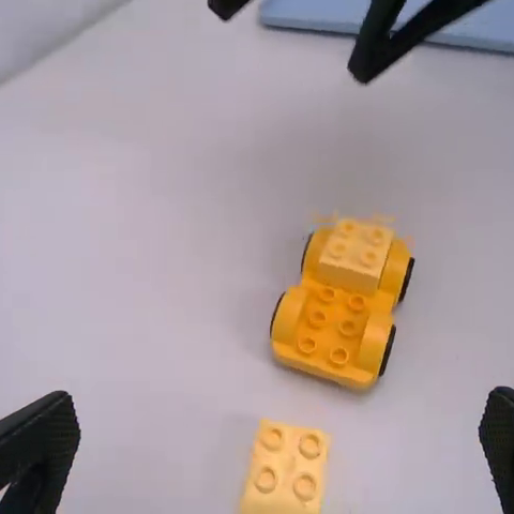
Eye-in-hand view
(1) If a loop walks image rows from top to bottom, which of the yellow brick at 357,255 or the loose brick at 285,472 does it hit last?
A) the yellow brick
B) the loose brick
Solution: B)
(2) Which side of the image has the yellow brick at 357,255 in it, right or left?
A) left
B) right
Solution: B)
